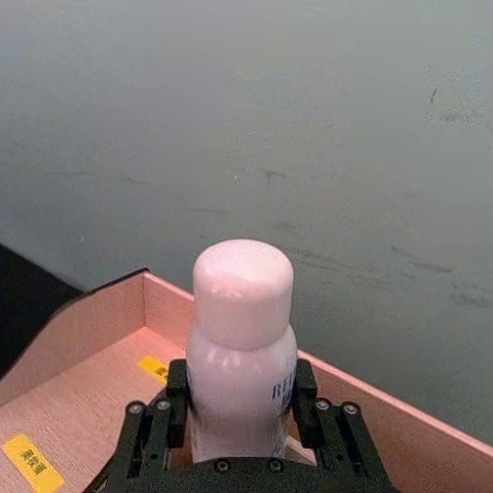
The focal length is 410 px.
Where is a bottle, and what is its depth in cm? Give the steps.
Pixel: (240, 356)
Endpoints: (186, 352), (295, 347)
Apparent size = sqrt((295 - 186)^2 + (352 - 347)^2) = 109 px
Actual size ≈ 3.8 cm
Depth = focal length * actual size / apparent size = 410 * 3.8 / 109 = 14.3 cm
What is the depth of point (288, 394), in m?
0.144
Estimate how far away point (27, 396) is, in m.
0.281
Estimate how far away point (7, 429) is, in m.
0.256
